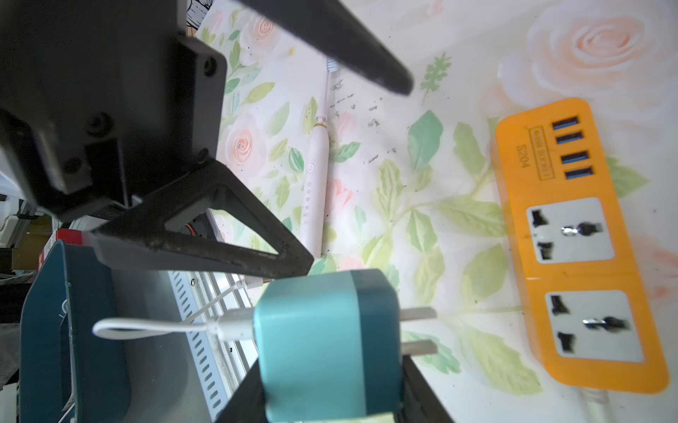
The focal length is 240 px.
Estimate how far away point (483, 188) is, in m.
0.192
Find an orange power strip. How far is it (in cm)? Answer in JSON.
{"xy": [592, 332], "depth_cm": 13.1}
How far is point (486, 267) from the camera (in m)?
0.184
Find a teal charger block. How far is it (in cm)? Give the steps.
Pixel: (326, 319)
Edge pixels: (258, 352), (399, 340)
Size in the image = √((399 - 258)² + (352 - 340)²) = 142 px
Real size ≈ 4.3 cm
Depth = focal length · real size / size in the image = 240 · 4.3 / 142 = 7.3 cm
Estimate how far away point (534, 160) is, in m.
0.154
